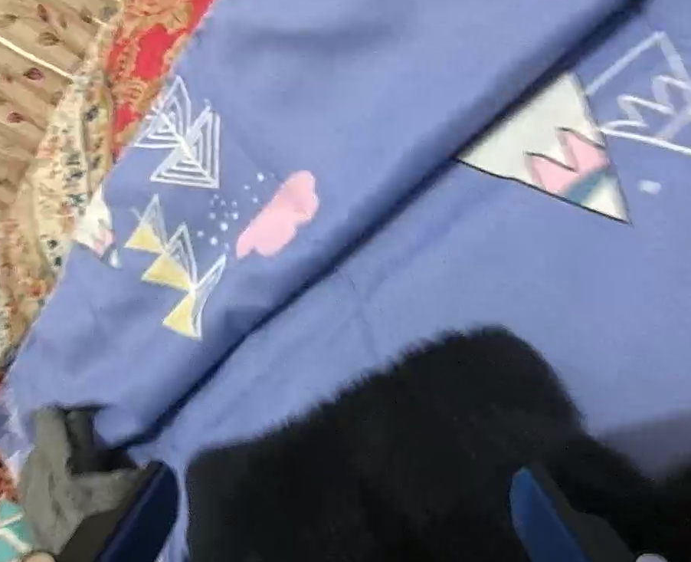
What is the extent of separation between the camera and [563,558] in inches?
2.98

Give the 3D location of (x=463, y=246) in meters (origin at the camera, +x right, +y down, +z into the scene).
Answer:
(0.061, -0.019, 0.242)

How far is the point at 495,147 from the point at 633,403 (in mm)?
157

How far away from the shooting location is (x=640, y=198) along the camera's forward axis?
0.177 meters

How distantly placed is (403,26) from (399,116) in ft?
0.205

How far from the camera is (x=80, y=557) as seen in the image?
0.066 m

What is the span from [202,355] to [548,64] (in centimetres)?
33.1

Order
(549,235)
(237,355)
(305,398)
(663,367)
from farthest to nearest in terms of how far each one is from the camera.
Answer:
(237,355) > (305,398) > (549,235) > (663,367)

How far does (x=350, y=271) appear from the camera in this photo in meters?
0.300

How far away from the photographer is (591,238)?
7.47 inches

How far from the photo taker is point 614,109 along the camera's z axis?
7.81 inches

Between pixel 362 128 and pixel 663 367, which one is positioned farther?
pixel 362 128

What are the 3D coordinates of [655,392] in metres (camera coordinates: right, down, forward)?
(0.116, 0.037, 0.145)

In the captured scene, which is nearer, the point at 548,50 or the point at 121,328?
the point at 548,50

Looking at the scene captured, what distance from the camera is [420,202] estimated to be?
10.93 inches

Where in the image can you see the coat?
(412, 553)

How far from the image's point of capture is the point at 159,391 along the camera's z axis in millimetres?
405

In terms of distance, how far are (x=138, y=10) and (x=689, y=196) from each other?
552 mm
